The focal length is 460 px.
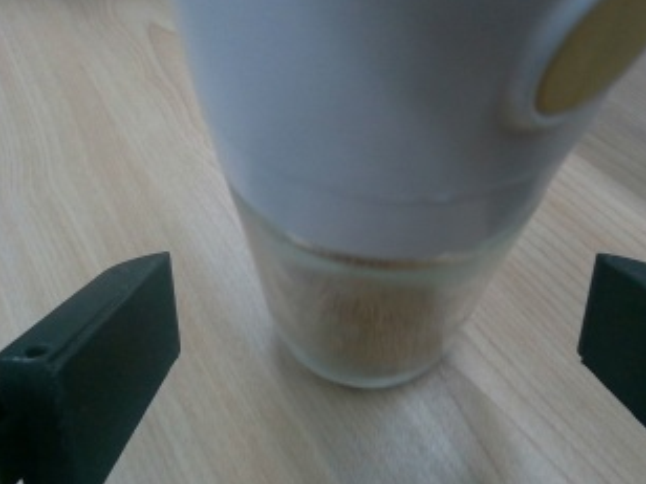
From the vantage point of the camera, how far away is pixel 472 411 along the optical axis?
125 mm

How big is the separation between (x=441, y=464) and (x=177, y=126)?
0.159 m

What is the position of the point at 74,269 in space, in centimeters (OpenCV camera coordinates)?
(-8.4, 0.9, 15.6)

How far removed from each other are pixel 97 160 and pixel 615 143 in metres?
0.204

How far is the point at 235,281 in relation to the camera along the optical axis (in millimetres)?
151

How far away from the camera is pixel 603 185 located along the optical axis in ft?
0.530

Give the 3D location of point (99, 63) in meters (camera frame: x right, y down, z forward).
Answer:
(-0.105, -0.084, 0.216)

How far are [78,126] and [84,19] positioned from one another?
3.20 inches

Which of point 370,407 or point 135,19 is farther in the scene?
point 135,19

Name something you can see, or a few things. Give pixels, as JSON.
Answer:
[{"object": "jar", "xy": [363, 200]}]

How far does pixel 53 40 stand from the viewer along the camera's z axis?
229 mm

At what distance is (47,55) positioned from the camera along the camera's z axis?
22.2cm

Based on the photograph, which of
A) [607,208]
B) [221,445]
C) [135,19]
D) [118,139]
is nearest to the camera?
[221,445]

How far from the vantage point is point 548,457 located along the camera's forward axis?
117 millimetres

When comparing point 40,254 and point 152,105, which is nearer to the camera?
point 40,254

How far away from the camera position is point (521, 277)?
0.144 meters

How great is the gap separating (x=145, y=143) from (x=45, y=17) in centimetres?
11.8

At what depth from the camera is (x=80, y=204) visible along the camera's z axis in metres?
0.171
